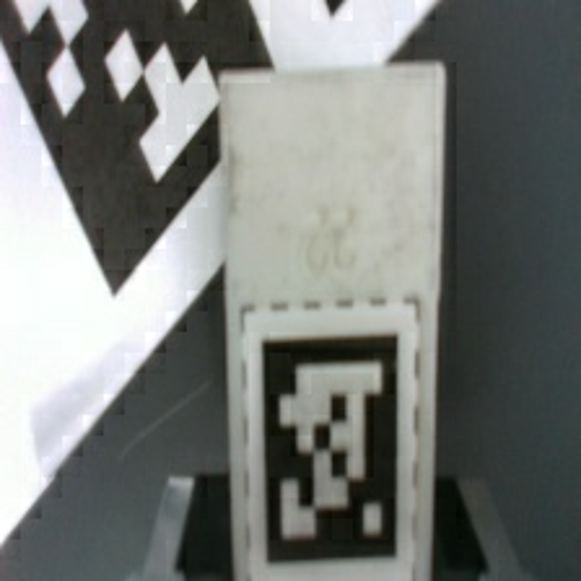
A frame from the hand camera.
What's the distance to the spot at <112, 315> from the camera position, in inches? It's about 3.8 in away.
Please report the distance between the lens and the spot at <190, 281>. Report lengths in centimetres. 9.5 cm, roughly.
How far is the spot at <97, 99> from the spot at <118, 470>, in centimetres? About 5.0 cm apart.
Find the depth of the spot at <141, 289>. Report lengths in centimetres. Roughly 9.5 cm from the viewpoint.
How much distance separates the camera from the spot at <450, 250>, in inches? Approximately 3.6 in.
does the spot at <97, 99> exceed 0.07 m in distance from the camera yes
